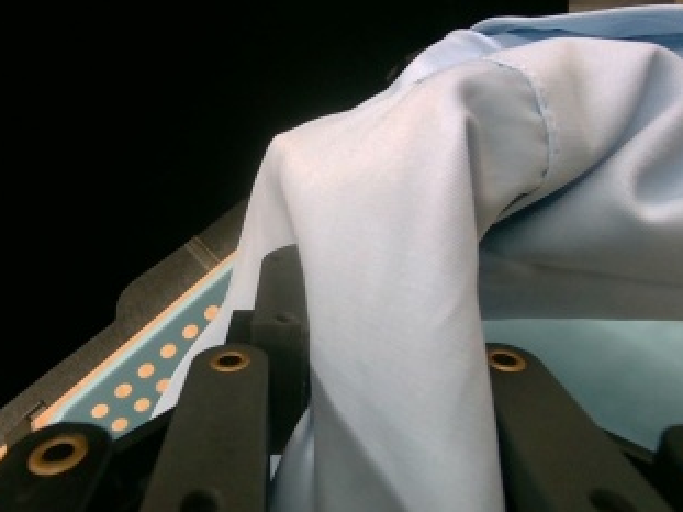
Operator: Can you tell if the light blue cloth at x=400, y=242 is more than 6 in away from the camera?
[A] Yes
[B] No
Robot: B
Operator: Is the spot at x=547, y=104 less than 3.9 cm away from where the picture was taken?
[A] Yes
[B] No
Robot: B
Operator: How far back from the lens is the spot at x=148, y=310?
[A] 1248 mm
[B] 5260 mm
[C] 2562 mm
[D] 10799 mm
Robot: A
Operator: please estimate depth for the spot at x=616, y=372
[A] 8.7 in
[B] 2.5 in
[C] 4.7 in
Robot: A
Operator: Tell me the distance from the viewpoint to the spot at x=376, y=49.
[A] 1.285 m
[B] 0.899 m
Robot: A
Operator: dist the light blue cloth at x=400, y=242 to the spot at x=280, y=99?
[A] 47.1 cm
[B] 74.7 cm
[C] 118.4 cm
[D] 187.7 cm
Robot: C
